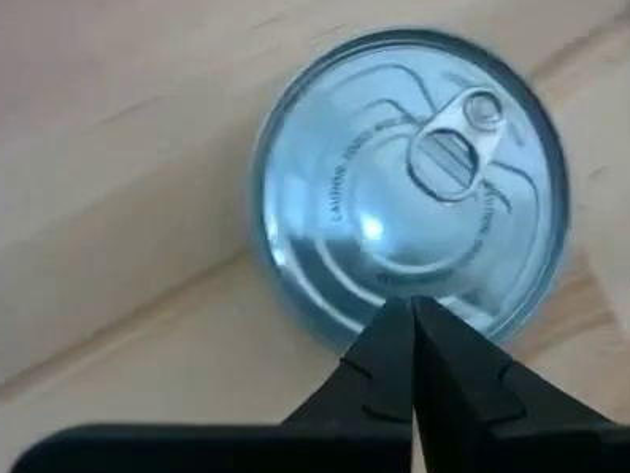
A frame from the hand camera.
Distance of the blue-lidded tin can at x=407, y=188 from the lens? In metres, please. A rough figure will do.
0.13m
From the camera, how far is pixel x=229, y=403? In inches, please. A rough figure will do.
6in
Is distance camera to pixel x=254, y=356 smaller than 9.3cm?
no
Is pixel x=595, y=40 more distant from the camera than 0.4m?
no
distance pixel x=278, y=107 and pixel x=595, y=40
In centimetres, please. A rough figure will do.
12cm
